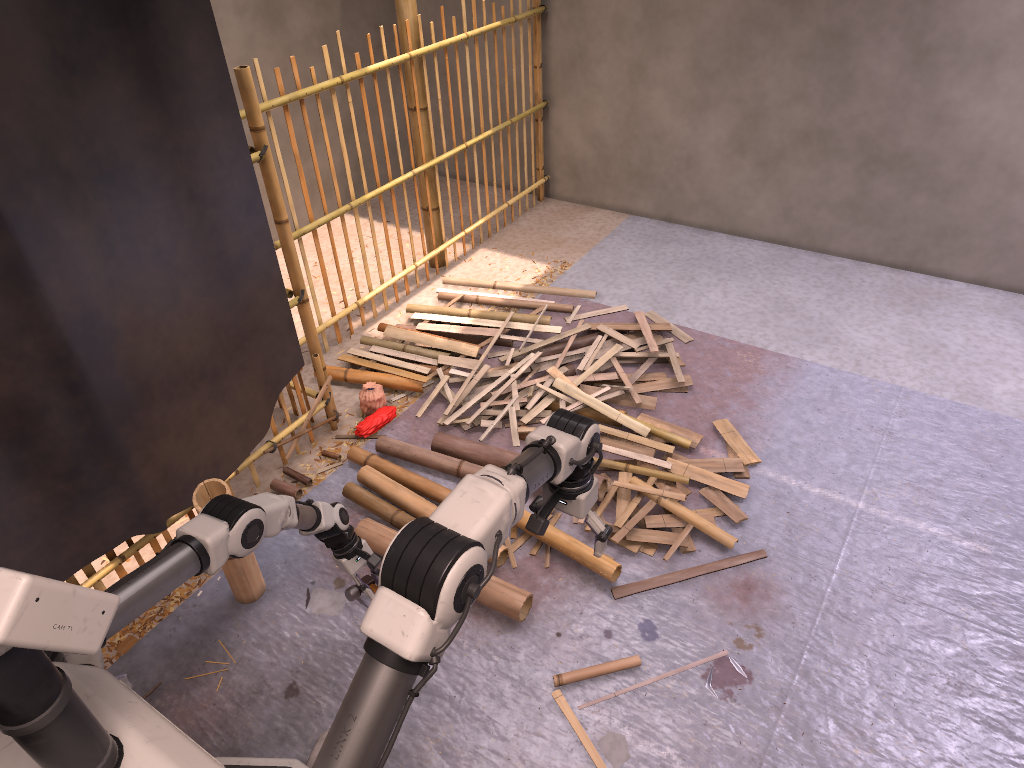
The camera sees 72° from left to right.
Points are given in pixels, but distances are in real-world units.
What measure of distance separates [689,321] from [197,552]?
208.4 centimetres

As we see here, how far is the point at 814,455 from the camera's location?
6.985ft

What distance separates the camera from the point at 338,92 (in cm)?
351.8

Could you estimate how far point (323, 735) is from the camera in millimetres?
1436

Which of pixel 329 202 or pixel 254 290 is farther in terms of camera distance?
pixel 329 202

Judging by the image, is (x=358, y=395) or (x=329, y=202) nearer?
(x=358, y=395)

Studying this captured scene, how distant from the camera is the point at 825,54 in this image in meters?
2.732

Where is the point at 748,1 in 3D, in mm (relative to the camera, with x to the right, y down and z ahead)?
(938, -1517, 2779)

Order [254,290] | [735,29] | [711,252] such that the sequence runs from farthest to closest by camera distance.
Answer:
[711,252] > [735,29] > [254,290]

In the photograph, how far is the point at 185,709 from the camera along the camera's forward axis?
1.576m

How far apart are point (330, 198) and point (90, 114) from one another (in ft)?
8.071

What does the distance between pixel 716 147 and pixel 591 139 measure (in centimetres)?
63.2

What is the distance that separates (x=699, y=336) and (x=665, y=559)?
3.665ft

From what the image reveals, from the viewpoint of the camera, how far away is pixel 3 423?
4.309 feet

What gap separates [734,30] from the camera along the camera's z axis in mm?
2862

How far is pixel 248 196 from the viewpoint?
1.609 metres

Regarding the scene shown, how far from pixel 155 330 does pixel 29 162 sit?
1.358 feet

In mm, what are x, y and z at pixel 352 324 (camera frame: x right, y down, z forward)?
(-650, -242, 2853)

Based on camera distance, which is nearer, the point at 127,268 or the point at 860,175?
the point at 127,268

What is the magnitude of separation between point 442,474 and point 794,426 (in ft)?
3.699

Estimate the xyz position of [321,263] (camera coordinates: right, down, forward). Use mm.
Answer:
(-689, -436, 2534)

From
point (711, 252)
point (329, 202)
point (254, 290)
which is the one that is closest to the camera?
point (254, 290)

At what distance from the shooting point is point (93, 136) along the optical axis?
1.293m
